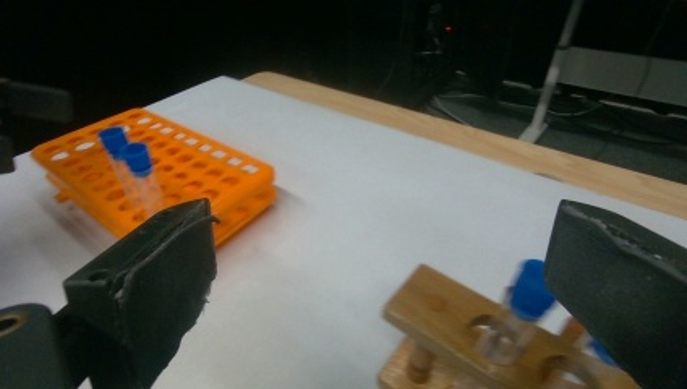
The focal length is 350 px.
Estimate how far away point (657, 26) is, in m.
1.365
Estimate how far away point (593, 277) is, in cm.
7.4
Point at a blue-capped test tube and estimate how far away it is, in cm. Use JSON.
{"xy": [135, 151], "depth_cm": 22.2}
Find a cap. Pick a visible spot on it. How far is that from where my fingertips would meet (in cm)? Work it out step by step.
Where the fingertips would meet: at (370, 214), depth ≈ 11.2 cm
Cap: at (533, 299), depth ≈ 12.2 cm
Forward = object depth - fingertip depth = 12.2 - 11.2 = 1.0 cm
Right of the fingertips ≈ 5.8 cm
Down from the fingertips ≈ 3.0 cm
Distance = sqrt(forward^2 + right^2 + down^2) = sqrt(1.0^2 + 5.8^2 + 3.0^2) = 6.6 cm
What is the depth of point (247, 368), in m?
0.227
